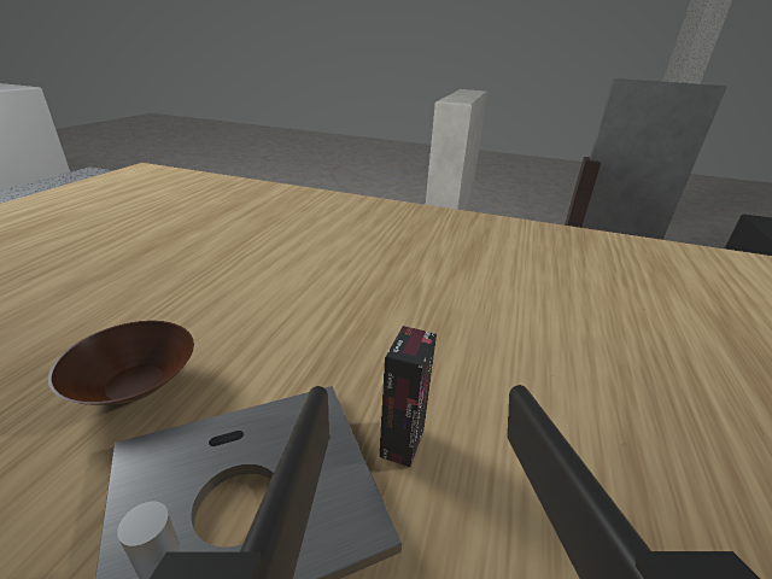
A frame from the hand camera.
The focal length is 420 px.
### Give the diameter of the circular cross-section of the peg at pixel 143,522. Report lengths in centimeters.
Roughly 2.0 cm.

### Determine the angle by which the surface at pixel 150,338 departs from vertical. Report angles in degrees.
Roughly 45 deg.

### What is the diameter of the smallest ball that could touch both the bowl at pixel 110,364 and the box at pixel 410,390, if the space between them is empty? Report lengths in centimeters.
Roughly 15.2 cm.

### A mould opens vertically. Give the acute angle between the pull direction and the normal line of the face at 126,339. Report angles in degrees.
Roughly 46 deg.

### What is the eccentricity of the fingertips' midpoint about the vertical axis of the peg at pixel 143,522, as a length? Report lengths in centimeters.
Roughly 11.7 cm.

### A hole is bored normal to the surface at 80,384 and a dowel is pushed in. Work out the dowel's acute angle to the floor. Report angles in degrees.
Roughly 46 deg.

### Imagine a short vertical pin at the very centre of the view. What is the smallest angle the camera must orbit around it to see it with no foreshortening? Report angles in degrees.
Roughly 31 deg.

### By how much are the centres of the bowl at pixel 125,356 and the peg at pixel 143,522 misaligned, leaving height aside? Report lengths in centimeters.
Roughly 15.7 cm.

